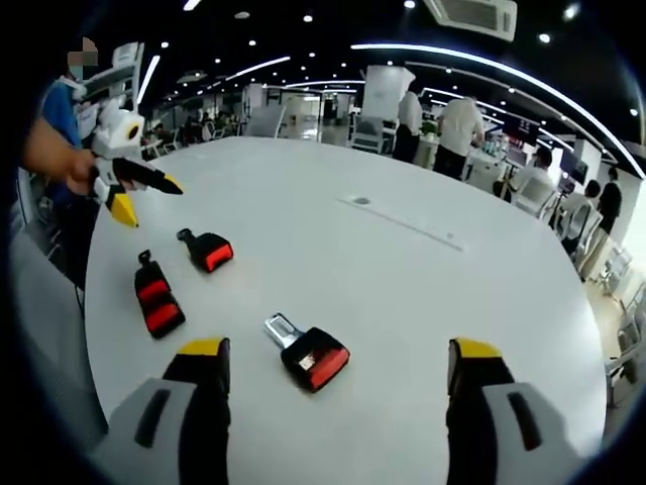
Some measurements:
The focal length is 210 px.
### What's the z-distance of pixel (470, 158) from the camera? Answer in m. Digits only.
2.28

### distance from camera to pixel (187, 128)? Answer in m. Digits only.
4.07

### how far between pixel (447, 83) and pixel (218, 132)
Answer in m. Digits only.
6.12

